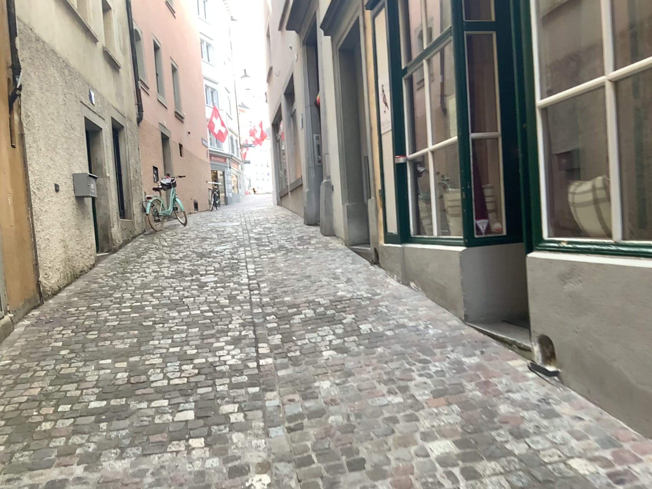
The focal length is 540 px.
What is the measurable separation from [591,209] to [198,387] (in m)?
2.33

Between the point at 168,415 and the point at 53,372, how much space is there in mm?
1170

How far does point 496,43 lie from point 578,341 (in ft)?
7.59

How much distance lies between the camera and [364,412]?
8.85 ft

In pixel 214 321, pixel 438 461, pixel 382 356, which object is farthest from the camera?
pixel 214 321

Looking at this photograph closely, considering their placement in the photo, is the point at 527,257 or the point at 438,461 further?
the point at 527,257

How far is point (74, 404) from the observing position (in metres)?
3.02

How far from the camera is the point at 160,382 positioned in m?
3.28

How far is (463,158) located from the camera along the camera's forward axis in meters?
3.96

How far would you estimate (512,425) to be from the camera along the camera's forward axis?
2.44 m

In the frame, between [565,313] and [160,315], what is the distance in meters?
3.29

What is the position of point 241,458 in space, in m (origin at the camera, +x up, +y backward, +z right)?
(-0.93, -2.38, -0.34)

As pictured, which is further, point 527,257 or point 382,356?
point 382,356

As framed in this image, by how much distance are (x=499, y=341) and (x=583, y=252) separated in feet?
3.60

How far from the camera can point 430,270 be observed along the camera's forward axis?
4.54m

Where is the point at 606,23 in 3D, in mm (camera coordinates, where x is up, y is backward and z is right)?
(1050, -2574, 1352)

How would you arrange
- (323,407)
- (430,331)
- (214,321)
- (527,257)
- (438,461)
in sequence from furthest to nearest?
1. (214,321)
2. (430,331)
3. (527,257)
4. (323,407)
5. (438,461)

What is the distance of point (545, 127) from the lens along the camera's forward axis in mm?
2938

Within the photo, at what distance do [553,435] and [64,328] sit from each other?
3843 millimetres

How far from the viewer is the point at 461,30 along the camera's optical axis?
3.91 metres

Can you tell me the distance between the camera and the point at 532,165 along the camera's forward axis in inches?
120

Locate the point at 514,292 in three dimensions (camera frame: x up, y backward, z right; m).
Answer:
(-0.36, -4.02, 1.43)

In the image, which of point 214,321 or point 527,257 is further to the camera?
point 214,321
